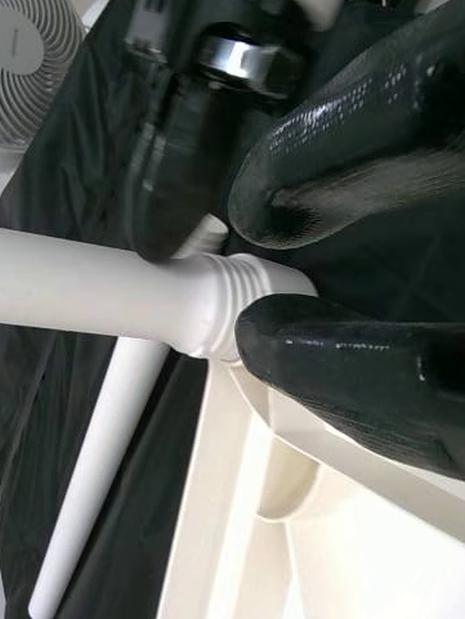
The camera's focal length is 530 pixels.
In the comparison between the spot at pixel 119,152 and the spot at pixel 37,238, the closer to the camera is the spot at pixel 37,238.
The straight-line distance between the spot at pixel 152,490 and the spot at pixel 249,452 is 0.131 m.
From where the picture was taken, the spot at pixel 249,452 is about 0.227 m away.
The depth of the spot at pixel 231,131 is 0.176 m.
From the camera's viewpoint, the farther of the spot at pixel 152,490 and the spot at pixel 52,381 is the spot at pixel 52,381.
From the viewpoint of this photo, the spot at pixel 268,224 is 0.088 m away.
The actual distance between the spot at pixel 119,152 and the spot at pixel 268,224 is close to 0.387 m.
